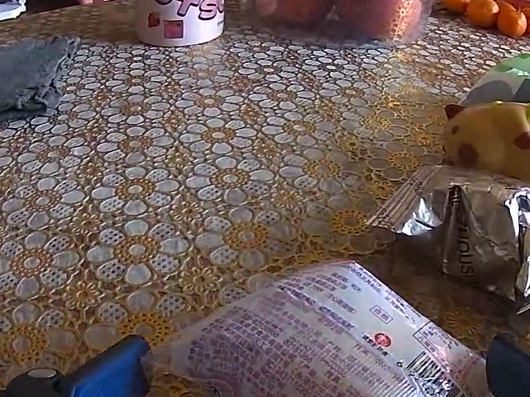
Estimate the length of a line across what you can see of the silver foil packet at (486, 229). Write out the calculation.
Physical span ~ 4.8 cm
Endpoints: (461, 279), (513, 179)
Span in pixels = sqrt((513 - 461)**2 + (279 - 179)**2) = 113 px
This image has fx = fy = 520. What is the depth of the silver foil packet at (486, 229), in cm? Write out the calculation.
Distance = focal length * physical span / span in pixels = 520 * 4.8 / 113 = 22.1 cm
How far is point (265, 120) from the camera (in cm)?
31.9
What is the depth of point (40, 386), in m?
0.084
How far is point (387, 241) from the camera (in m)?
0.239
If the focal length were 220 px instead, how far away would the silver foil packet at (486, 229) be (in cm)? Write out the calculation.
Distance = focal length * physical span / span in pixels = 220 * 4.8 / 113 = 9.3 cm
